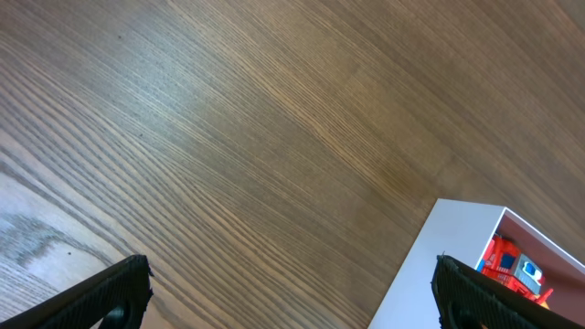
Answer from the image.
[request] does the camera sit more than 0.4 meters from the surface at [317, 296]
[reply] no
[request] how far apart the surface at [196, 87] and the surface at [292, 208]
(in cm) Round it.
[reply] Estimated: 16 centimeters.
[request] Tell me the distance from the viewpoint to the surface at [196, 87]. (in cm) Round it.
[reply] Depth: 30 centimeters.
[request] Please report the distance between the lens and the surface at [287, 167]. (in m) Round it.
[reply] About 0.32 meters from the camera.
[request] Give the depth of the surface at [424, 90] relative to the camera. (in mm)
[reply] Somewhere near 365 millimeters.
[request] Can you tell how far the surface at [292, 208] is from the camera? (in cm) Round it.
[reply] It's about 32 centimeters away.
